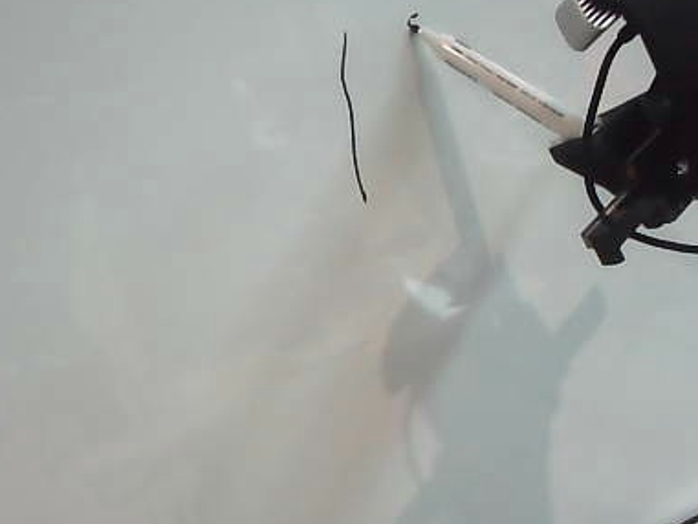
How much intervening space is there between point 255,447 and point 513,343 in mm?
193

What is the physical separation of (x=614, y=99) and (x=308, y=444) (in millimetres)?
310

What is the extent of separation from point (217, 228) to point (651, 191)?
24.2cm

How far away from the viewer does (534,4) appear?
0.543 meters

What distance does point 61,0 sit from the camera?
1.462ft

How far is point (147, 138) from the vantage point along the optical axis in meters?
0.473

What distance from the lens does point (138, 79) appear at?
1.530ft

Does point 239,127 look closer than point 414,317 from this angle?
Yes

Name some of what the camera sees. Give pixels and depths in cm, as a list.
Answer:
- thin black vertical stroke (350, 118): 51.3 cm
- marker pen (497, 74): 53.1 cm

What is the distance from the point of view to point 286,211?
0.509m

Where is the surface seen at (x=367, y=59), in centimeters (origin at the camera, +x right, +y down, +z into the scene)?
(1.1, -12.3, 51.1)

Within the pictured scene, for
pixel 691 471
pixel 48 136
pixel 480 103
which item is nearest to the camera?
pixel 48 136

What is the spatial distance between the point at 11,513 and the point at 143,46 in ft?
0.924

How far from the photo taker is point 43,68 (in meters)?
0.448

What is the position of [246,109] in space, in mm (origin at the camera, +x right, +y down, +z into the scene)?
(-60, -90, 490)

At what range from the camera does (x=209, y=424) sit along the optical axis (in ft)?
1.689

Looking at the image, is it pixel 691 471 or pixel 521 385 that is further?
pixel 691 471

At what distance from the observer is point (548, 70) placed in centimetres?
55.5
